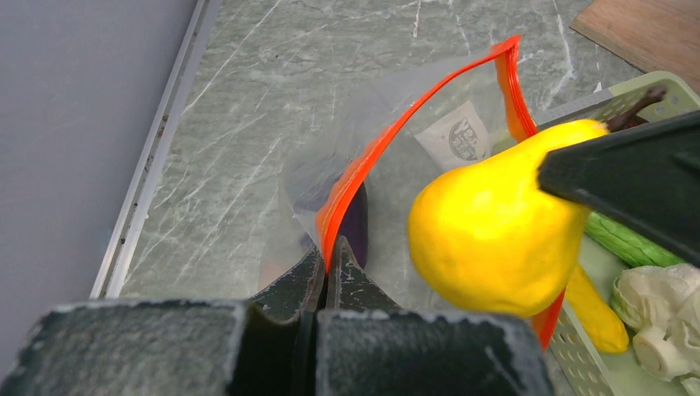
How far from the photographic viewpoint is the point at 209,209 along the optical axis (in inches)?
15.48

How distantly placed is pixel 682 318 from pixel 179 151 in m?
0.494

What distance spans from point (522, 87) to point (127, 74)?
47.9 cm

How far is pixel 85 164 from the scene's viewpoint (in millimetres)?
383

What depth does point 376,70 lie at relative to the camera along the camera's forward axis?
44.6 centimetres

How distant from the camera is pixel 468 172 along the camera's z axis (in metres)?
0.145

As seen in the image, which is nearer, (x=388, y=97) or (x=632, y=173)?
(x=632, y=173)

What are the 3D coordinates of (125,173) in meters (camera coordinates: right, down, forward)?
(-0.274, -0.033, 0.431)

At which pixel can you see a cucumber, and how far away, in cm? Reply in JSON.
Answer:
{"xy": [627, 243], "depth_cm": 32.0}

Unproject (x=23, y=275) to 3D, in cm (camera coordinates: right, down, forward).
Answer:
(-30.5, 7.1, 33.0)

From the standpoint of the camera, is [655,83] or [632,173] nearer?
[632,173]

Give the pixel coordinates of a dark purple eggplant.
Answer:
(355, 223)

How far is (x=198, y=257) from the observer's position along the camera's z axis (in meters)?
0.375

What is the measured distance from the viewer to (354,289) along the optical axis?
8.7cm

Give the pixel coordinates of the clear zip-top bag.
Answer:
[437, 107]

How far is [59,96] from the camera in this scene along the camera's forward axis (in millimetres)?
346

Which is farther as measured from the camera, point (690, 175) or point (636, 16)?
point (636, 16)

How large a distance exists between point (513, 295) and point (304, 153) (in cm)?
30.4

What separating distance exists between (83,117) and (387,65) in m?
0.348

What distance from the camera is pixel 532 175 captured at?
13.0 cm
